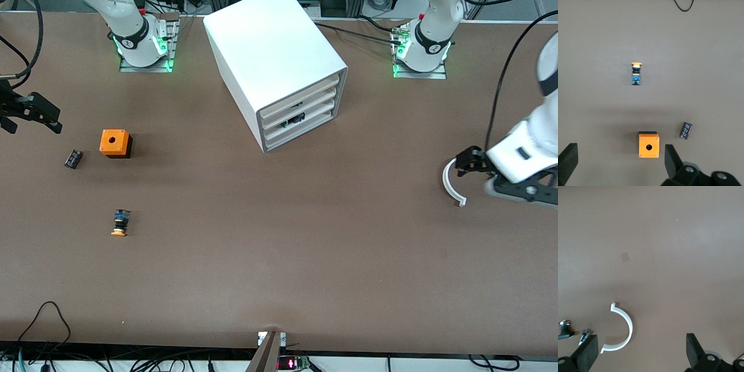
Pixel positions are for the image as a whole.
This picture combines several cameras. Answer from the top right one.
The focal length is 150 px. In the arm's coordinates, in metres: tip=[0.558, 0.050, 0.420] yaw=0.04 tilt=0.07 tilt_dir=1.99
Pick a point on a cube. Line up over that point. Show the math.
Cube: pixel (648, 145)
Spot straight below the gripper: (631, 103)
Gap right in the image ≈ 0.061 m
Gap up in the image ≈ -0.147 m
Image right, in the arm's axes = (cos(yaw), sin(yaw)) = (cos(0.04), sin(0.04)) = (0.999, 0.040)
Image up, in the arm's axes = (-sin(yaw), cos(yaw)) = (-0.040, 0.999)
Move = gap right × image right + gap up × image up = 0.061 × (0.999, 0.040) + (-0.147) × (-0.040, 0.999) = (0.067, -0.144) m
Goal = tip + move = (0.558, 0.050) + (0.067, -0.144) = (0.625, -0.094) m
Length of the move = √(0.067² + (-0.144)²) = 0.159 m
Lined up already (within 0.02 m)? 0.159 ≥ 0.02, so no
